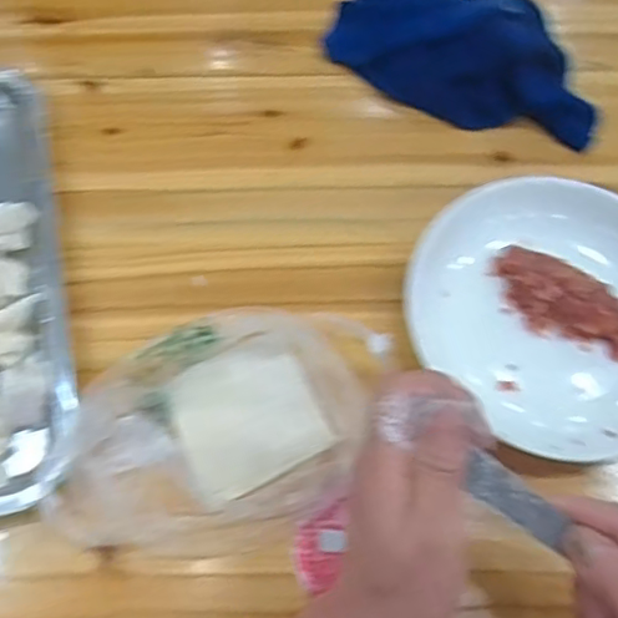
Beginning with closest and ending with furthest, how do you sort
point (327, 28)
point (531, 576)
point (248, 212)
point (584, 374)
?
point (531, 576) → point (584, 374) → point (248, 212) → point (327, 28)

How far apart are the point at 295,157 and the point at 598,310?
22.1cm

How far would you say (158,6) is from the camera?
0.563 m

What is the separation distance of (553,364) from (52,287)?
305 mm

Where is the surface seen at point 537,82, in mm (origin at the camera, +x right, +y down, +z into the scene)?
(162, -160, 507)

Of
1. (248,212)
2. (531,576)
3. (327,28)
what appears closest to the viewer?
(531,576)

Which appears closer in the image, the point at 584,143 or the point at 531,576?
the point at 531,576

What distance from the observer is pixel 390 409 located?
31.1 centimetres

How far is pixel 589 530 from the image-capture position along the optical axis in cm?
31.1

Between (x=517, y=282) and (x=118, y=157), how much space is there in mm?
276

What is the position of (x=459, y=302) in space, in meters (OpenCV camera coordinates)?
(0.092, -0.004, 0.440)

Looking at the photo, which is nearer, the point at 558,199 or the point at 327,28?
the point at 558,199

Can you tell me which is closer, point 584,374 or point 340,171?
point 584,374

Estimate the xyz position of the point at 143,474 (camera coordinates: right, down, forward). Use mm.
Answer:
(-92, 91, 395)

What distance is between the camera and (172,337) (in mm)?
399

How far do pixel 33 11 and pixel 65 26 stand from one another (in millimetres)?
29

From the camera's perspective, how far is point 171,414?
41.2 centimetres

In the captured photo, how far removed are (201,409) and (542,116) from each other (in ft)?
1.030

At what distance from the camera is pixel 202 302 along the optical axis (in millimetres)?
452

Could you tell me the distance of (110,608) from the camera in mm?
379

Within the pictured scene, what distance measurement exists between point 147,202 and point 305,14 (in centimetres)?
19.8

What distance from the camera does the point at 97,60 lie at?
52.7 cm

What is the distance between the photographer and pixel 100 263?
44.9cm
